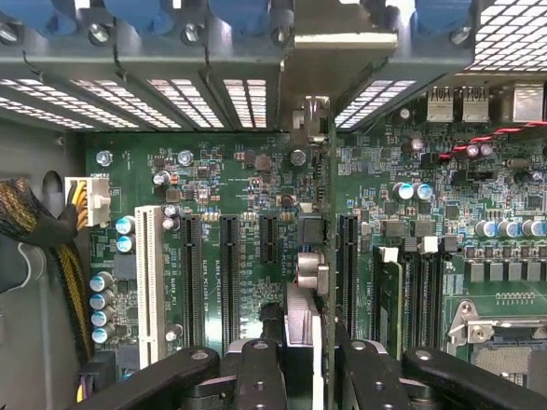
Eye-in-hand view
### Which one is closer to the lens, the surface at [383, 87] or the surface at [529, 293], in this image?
The surface at [383, 87].

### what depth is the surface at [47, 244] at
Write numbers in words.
Five inches.

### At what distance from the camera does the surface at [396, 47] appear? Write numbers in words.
Three inches.

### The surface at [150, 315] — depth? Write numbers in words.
Seven inches.

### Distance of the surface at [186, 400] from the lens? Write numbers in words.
Four inches.

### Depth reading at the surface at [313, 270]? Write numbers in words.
Five inches.

